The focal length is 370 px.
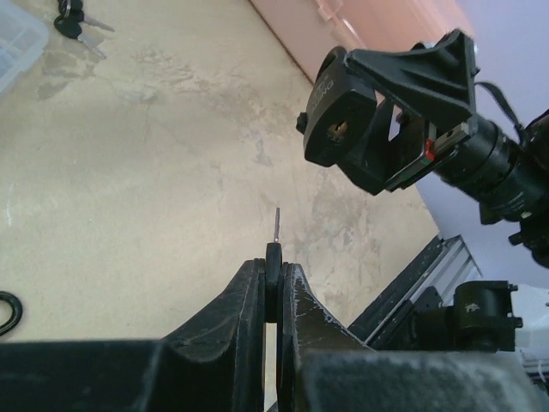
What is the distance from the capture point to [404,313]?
0.551m

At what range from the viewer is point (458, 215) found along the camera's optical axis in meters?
0.732

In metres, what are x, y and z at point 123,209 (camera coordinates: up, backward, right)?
(-0.003, -0.355, -0.142)

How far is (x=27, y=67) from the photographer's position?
1.039 feet

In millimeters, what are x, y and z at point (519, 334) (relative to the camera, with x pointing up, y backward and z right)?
(-147, -402, 281)

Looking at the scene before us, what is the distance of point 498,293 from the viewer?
1.434 ft

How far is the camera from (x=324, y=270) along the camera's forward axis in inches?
19.08

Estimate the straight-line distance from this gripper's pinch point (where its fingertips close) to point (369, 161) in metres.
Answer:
0.156

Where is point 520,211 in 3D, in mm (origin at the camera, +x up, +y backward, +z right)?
(-4, -285, 199)

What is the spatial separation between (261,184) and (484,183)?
26.7cm

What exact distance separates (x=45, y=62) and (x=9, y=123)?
0.078 meters

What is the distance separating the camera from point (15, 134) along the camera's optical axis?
12.75 inches

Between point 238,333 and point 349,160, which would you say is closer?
point 238,333

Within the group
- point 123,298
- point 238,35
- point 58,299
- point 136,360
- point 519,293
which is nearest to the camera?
point 136,360

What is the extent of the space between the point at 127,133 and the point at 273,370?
389mm

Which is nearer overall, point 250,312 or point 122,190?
point 250,312

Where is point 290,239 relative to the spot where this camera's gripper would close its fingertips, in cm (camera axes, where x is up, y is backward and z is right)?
(-1.8, -32.1, 2.0)

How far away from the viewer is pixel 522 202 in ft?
0.916

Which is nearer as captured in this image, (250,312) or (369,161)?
(250,312)

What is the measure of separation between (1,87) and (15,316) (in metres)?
0.176

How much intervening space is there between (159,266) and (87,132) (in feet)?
0.480

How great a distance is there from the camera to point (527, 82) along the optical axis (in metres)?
0.591

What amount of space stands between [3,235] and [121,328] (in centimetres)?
11.5

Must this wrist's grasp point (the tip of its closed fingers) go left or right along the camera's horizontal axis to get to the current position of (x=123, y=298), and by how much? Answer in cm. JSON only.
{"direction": "left", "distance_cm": 13.1}

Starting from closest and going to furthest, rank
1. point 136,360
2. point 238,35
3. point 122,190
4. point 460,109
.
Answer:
point 136,360 < point 460,109 < point 122,190 < point 238,35

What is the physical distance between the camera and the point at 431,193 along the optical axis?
2.461 feet

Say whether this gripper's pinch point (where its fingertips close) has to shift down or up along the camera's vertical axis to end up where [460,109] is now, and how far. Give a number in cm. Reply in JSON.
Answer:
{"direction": "up", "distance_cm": 8.3}
